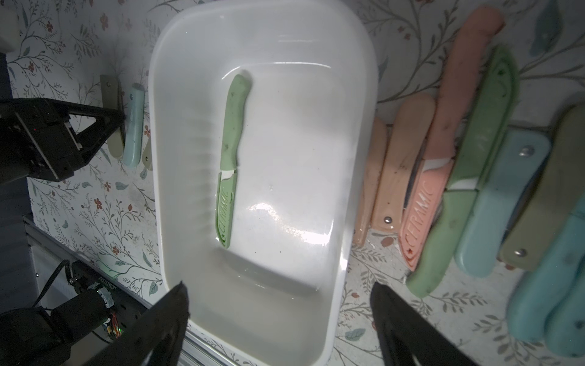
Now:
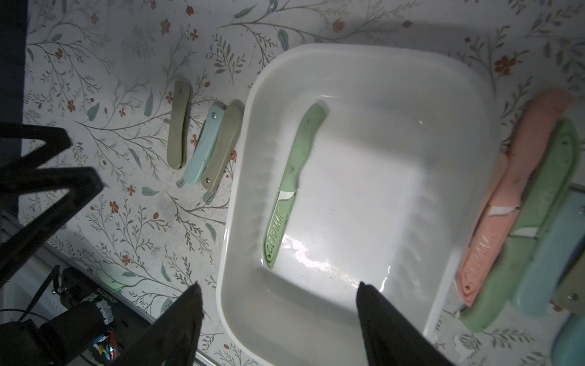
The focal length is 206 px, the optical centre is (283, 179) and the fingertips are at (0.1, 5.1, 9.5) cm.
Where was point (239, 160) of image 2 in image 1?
[153, 144]
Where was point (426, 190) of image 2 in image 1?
[352, 149]
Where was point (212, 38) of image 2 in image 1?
[143, 25]
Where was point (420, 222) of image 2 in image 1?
[349, 185]
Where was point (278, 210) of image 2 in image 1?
[222, 189]
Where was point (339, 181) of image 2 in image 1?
[274, 152]
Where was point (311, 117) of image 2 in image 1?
[235, 90]
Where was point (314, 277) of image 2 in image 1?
[265, 253]
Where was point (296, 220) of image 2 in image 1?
[241, 198]
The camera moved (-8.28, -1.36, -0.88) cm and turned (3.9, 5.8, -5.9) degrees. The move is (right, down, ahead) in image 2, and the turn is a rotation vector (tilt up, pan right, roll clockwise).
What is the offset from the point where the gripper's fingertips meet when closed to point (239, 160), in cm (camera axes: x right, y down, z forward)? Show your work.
Same point in image 1: (153, 144)
Lens distortion: small
With the camera's turn undone = (153, 144) rotated by (-3.9, -5.8, 5.9) degrees = (128, 141)
Parallax in x = 128 - 239 = -111 px
Pixels from centre = 128 - 283 = -155 px
Depth = (focal length * move right - pixels from centre * move ahead) / parallax = (206 * (-8.28) - (-155) * (-0.88)) / (-111) = (-1705.68 - 136.4) / (-111) = -1842.08 / (-111) = 16.6 cm
Right of the camera = (x - centre x) * depth / focal length = (239 - 283) * 16.6 / 206 = -3.5 cm
Down from the camera = (y - centre y) * depth / focal length = (160 - 179) * 16.6 / 206 = -1.5 cm
From the fingertips = (right, down, depth) - fingertips = (-3.5, -1.5, 16.6) - (0.1, 5.1, 9.5) = (-3.6, -6.6, 7.1) cm
Would the fingertips close on that exact spot? no
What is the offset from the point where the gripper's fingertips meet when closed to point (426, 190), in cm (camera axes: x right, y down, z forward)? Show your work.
Same point in image 1: (352, 149)
Lens distortion: small
With the camera's turn undone = (352, 149) rotated by (-3.9, -5.8, 5.9) degrees = (331, 170)
Parallax in x = 331 - 426 = -95 px
Pixels from centre = 331 - 283 = 48 px
Depth = (focal length * move right - pixels from centre * move ahead) / parallax = (206 * (-8.28) - 48 * (-0.88)) / (-95) = (-1705.68 - (-42.24)) / (-95) = -1663.44 / (-95) = 17.5 cm
Right of the camera = (x - centre x) * depth / focal length = (426 - 283) * 17.5 / 206 = 12.1 cm
Down from the camera = (y - centre y) * depth / focal length = (190 - 179) * 17.5 / 206 = 0.9 cm
From the fingertips = (right, down, depth) - fingertips = (12.1, 0.9, 17.5) - (0.1, 5.1, 9.5) = (12.0, -4.2, 8.0) cm
Would the fingertips close on that exact spot? no
